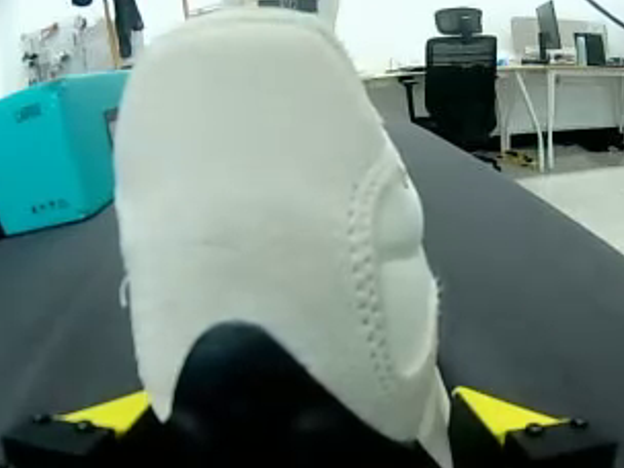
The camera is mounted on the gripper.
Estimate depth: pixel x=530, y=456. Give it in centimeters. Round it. Estimated at 6 cm.
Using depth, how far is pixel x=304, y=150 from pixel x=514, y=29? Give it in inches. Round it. It's about 151 in.
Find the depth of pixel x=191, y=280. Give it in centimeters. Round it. Estimated at 7 cm.
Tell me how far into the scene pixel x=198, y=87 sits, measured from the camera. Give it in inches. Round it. 3 in from the camera.
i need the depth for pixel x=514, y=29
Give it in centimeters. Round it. The depth is 305 cm.
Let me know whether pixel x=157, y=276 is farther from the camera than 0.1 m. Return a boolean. False
